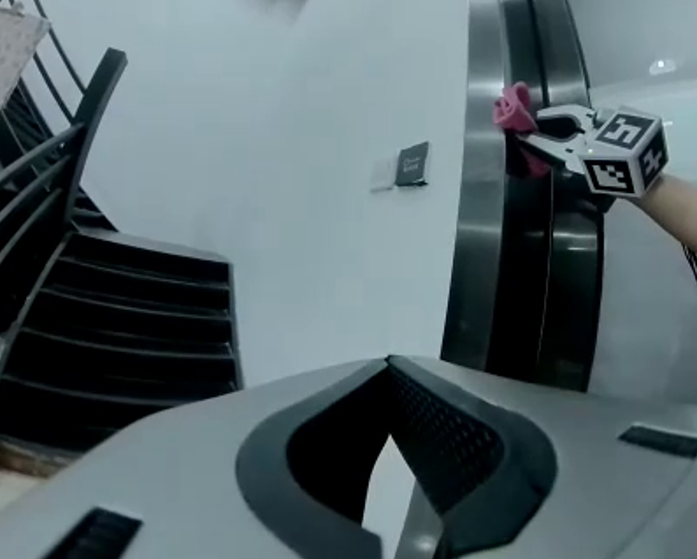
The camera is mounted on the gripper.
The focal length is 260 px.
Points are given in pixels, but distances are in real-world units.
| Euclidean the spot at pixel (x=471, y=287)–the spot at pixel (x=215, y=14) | 430.4 cm. |
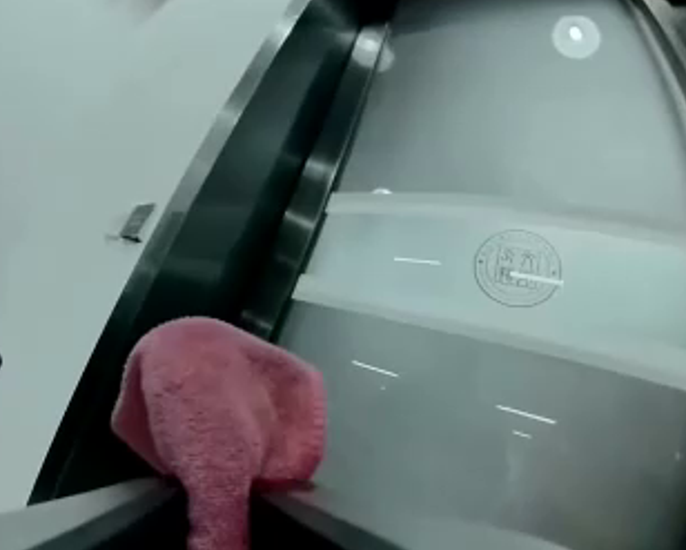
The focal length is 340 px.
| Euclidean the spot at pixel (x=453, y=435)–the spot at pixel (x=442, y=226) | 32.8 cm. |
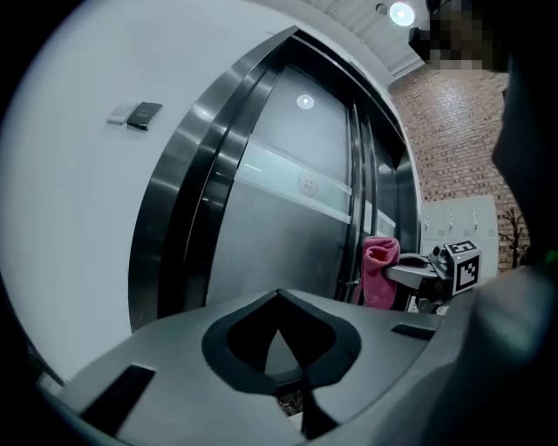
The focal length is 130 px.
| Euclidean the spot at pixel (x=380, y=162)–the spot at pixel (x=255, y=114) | 123.1 cm. |
